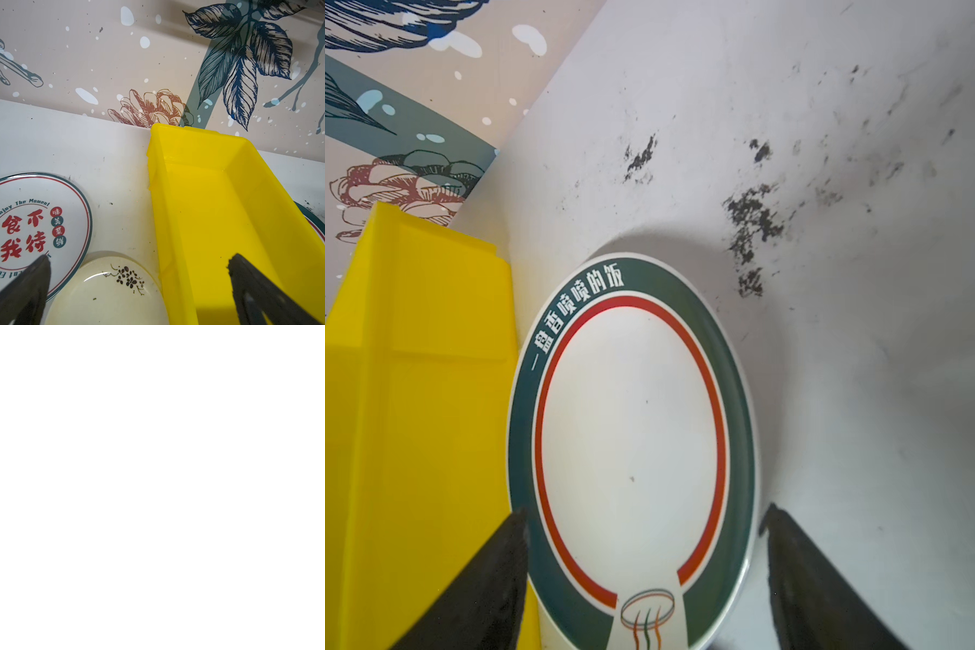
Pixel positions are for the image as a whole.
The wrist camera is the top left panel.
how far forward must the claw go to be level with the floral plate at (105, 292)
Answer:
8.7 centimeters along the approach axis.
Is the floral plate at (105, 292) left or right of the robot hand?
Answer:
For the floral plate at (105, 292), it's left.
